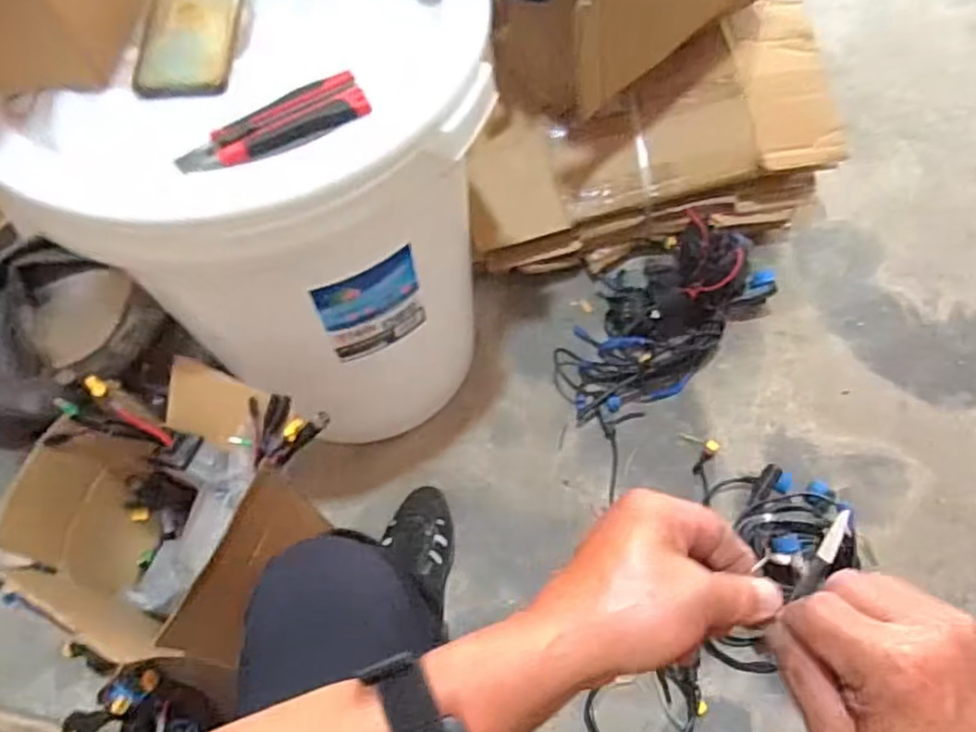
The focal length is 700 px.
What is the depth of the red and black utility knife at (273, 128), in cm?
54.8
